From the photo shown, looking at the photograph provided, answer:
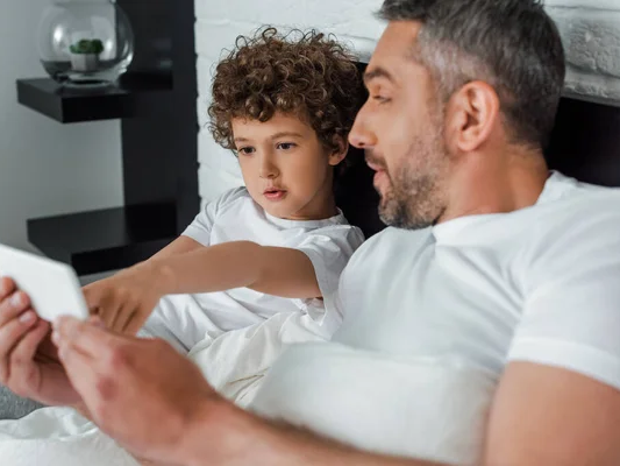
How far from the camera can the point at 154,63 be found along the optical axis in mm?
2300

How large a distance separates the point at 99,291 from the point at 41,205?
162 cm

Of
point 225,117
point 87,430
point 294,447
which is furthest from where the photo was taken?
point 225,117

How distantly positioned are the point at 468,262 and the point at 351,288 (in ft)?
0.80

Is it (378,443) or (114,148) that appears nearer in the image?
(378,443)

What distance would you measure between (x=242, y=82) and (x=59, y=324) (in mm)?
711

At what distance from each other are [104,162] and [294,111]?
4.28ft

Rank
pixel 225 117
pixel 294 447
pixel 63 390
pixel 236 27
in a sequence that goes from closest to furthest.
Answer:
1. pixel 294 447
2. pixel 63 390
3. pixel 225 117
4. pixel 236 27

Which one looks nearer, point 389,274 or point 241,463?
point 241,463

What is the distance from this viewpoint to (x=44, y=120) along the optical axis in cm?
247

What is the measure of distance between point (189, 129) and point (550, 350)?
1.50 meters

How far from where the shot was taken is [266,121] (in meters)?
1.42

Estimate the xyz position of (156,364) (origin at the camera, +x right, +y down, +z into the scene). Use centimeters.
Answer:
(-15, 12, 82)

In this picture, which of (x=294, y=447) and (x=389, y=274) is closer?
(x=294, y=447)

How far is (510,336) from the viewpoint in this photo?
0.90m

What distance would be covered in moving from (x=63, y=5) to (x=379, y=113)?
1317mm

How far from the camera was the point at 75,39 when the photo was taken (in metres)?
2.09

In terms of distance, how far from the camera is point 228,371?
1281 millimetres

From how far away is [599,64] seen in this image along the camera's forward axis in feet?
3.62

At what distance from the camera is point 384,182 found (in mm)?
1087

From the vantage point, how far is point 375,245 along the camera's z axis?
3.91ft

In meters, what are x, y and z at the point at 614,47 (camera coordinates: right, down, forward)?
(0.37, -0.23, 1.08)

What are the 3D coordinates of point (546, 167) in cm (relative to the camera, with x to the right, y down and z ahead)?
(28, -8, 103)
